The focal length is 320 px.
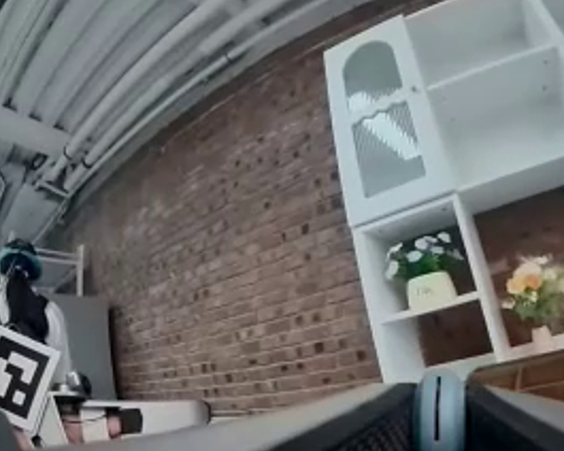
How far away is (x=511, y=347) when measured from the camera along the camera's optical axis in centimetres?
70.3

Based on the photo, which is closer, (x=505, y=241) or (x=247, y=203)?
(x=505, y=241)

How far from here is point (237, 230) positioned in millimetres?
1633

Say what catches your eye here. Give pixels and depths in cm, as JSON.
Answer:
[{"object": "small box", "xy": [531, 373], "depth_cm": 35.2}]

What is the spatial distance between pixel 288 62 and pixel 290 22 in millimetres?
212

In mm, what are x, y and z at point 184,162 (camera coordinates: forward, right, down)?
(2097, -602, -369)

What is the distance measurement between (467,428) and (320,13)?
6.328 feet

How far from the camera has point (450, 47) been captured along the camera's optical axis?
0.95 m

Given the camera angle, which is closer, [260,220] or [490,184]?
[490,184]

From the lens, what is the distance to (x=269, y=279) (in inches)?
56.74

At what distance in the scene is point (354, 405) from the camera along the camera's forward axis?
0.291 feet

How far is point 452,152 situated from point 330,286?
676 millimetres

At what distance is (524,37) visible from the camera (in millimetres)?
812

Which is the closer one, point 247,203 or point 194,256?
point 247,203

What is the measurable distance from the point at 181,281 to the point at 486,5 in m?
1.88

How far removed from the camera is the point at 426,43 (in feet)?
3.11

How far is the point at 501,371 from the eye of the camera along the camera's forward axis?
0.39 metres

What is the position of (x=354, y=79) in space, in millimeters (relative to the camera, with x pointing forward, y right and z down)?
(958, 196, -458)
